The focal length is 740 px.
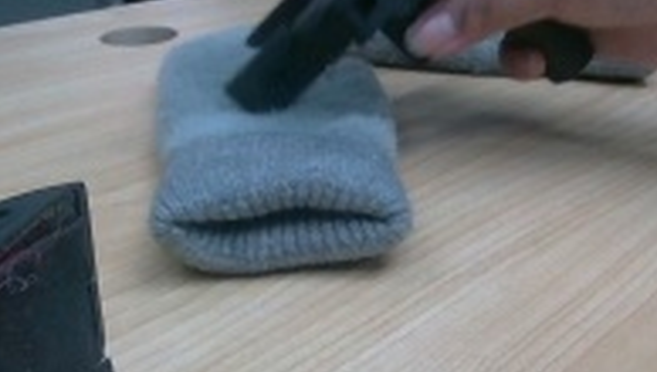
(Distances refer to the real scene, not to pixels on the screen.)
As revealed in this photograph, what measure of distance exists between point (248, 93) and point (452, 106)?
0.12 meters

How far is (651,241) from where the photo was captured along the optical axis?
0.25m

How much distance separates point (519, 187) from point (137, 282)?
150mm

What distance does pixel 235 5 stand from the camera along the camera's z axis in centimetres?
57.2

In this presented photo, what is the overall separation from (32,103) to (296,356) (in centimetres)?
25.1

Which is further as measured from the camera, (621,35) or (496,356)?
(621,35)

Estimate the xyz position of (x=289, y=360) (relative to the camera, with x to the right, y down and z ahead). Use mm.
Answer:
(-10, 47, 201)

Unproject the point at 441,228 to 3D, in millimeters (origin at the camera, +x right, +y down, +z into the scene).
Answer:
(41, 15, 263)

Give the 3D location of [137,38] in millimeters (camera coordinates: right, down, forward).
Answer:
(-124, -97, 491)

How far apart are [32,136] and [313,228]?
0.18m

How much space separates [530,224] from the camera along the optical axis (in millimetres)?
262

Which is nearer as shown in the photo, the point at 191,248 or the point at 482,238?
the point at 191,248

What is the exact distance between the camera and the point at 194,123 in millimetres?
283

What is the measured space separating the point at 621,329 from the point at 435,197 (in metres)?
0.10

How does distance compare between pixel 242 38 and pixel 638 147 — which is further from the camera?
pixel 242 38

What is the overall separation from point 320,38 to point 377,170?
62 mm

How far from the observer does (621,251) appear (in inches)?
9.62

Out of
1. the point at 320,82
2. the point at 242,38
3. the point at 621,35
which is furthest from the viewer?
the point at 242,38

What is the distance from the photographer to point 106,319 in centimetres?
21.9

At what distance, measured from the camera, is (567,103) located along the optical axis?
1.221 feet

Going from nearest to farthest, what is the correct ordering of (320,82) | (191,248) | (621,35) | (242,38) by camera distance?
(191,248)
(621,35)
(320,82)
(242,38)

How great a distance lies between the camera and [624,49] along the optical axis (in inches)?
11.28

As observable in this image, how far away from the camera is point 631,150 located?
319 millimetres
